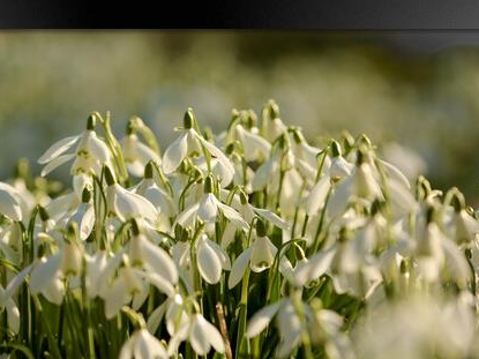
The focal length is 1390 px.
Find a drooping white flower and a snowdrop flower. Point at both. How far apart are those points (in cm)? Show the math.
Drooping white flower: pixel (58, 268), depth: about 57.2 cm
Snowdrop flower: pixel (136, 274), depth: about 56.4 cm
Offset in the image plane: about 3.3 cm
Depth offset = 57.2 - 56.4 = 0.8 cm
Distance = sqrt(offset in the image plane^2 + depth offset^2) = sqrt(3.3^2 + 0.8^2) = 3.4 cm
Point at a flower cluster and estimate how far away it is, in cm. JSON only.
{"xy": [180, 269], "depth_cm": 58.7}
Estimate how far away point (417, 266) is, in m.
0.59
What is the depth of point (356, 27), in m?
0.62
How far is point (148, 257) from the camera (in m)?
0.56
